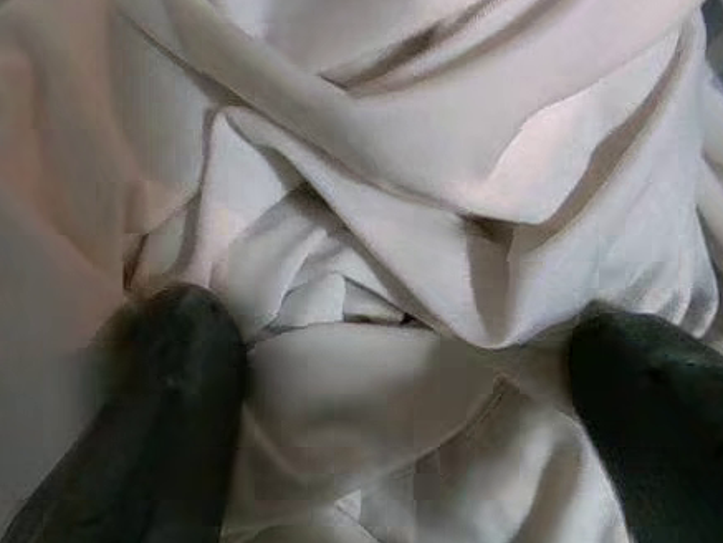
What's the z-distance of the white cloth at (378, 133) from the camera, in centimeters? 7.8
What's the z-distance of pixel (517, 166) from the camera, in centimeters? 8.4
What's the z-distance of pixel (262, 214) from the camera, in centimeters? 9.8
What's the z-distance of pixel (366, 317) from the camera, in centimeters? 10.3
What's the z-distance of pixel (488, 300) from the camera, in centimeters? 9.1
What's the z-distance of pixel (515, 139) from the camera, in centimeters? 8.3
